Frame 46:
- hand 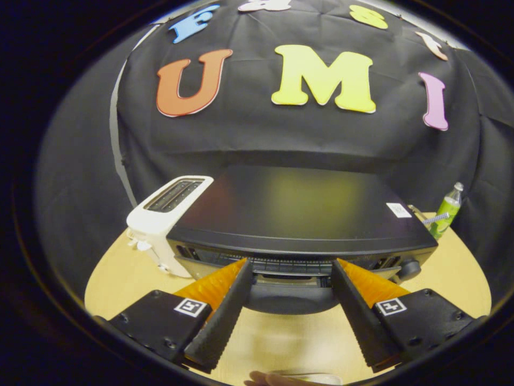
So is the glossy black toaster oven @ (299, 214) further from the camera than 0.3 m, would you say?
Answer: Nope
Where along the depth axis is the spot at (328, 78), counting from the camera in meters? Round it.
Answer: 0.41 m
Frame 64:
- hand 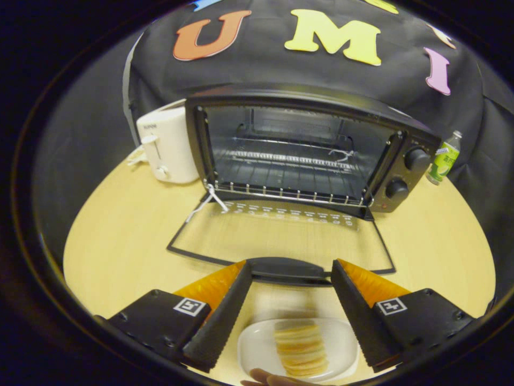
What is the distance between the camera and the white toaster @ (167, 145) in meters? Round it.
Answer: 0.26 m
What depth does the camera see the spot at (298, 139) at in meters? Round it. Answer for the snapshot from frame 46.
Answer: 0.50 m
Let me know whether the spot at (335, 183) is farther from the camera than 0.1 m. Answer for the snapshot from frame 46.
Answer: Yep
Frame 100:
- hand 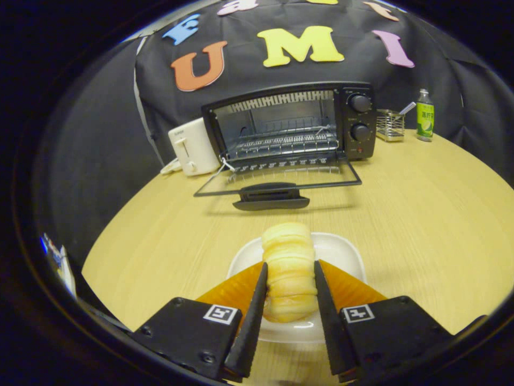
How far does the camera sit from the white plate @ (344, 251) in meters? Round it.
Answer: 0.15 m
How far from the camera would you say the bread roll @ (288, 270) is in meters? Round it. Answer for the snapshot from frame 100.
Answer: 0.12 m
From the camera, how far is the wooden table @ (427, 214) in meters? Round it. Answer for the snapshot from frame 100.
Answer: 0.14 m
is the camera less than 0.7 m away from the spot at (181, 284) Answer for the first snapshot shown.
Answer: Yep
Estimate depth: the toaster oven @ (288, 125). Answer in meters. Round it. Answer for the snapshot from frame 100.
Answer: 0.49 m
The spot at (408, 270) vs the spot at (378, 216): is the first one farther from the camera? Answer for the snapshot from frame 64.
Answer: Nope
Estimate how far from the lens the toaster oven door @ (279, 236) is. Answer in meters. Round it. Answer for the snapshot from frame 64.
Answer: 0.24 m
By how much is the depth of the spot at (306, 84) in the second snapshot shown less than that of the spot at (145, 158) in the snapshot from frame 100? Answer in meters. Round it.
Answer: 0.36 m
